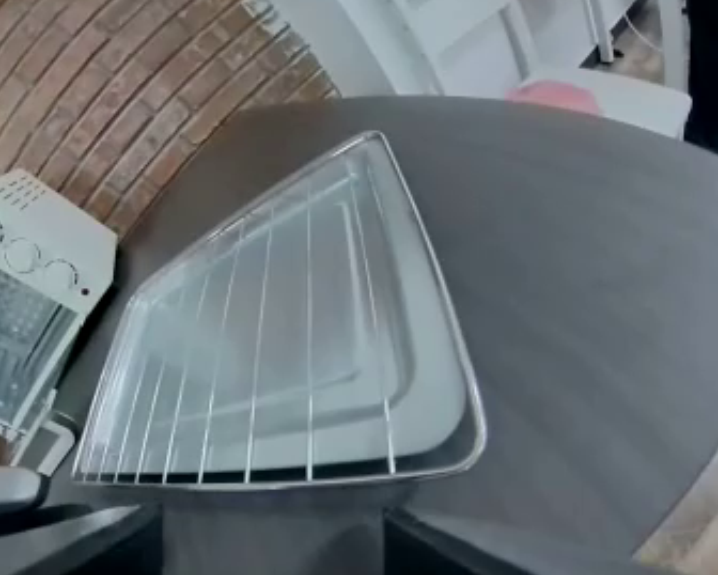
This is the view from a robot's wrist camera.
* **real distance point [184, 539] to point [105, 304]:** 0.467 meters.
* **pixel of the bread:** Not in frame.
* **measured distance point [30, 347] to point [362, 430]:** 0.864 meters.
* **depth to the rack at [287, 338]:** 0.180 meters.
